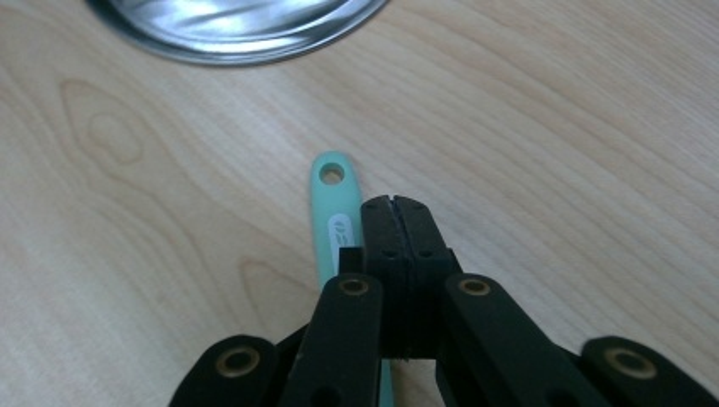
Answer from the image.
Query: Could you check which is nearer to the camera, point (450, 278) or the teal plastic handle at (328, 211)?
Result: It's point (450, 278).
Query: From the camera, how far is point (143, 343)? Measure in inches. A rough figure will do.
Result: Point (143, 343) sits about 4in away.
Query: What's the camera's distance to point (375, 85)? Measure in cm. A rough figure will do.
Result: Estimated at 14cm.
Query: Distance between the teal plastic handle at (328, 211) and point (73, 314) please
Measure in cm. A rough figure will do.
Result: Close to 8cm.
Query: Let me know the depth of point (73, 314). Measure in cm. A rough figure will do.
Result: I'd estimate 11cm.
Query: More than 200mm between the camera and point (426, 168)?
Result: no
